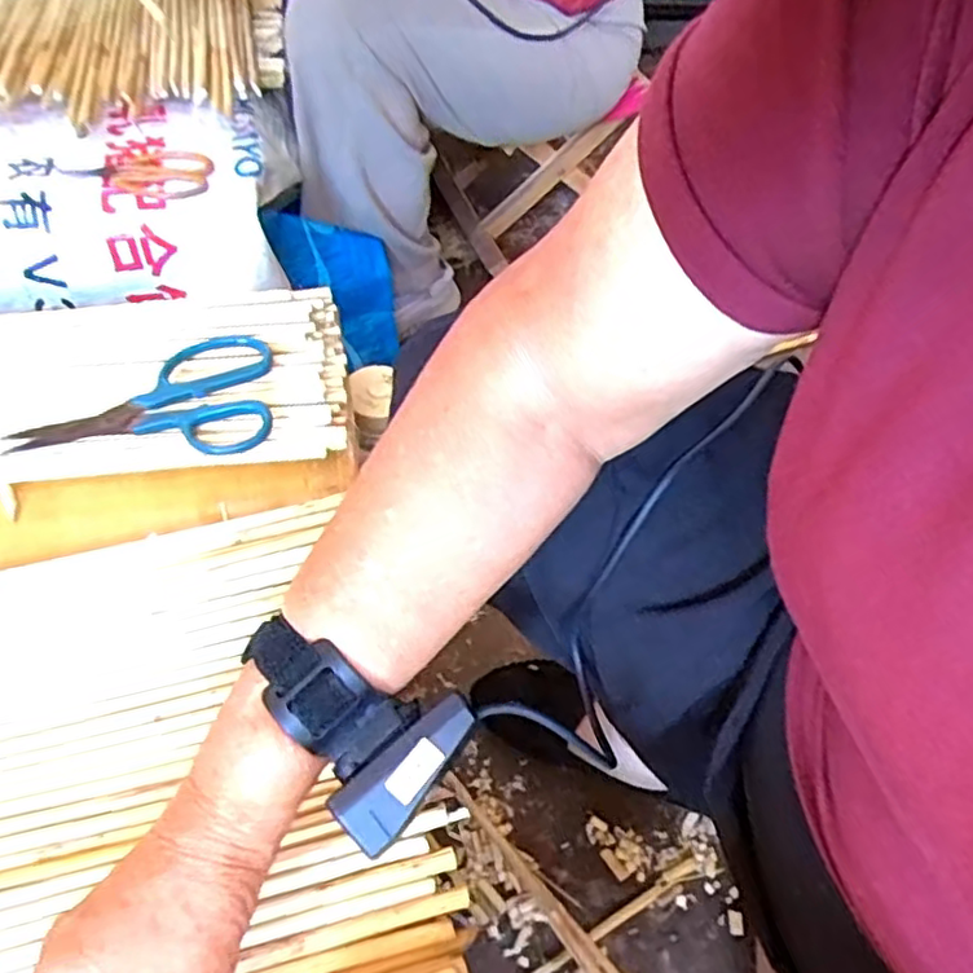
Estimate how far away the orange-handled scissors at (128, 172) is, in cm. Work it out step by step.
Edge pixels: (60, 172), (212, 172)
True size parallel to the image plane ~ 12.9 cm
Apparent size = 212 - 60 = 152 px
Focal length ~ 770 px
Distance = focal length * true size / apparent size = 770 * 12.9 / 152 = 65.3 cm
